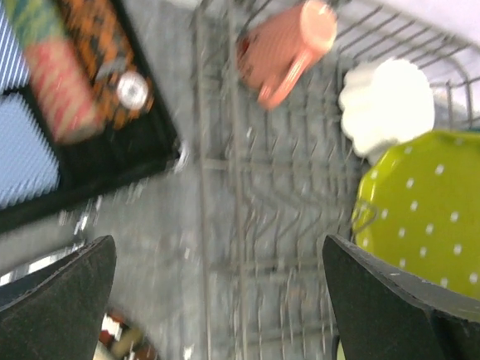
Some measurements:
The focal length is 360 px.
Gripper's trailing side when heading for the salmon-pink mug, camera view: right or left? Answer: left
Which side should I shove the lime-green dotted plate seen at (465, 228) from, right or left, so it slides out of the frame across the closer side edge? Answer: left
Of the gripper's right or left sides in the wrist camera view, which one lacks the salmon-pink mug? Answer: left
